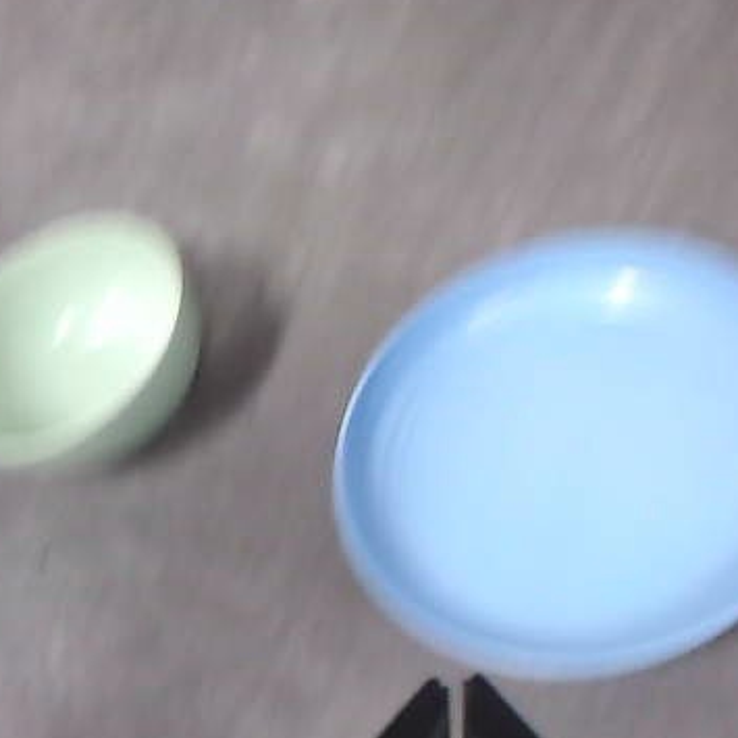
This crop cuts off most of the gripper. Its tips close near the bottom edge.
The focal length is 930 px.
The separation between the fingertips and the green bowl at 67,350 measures 44.5 cm.
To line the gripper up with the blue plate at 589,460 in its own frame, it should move 5.8 cm right and 6.1 cm down.
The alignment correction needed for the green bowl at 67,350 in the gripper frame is 20.6 cm left and 4.4 cm down.
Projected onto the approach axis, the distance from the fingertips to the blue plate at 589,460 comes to 26.4 cm.
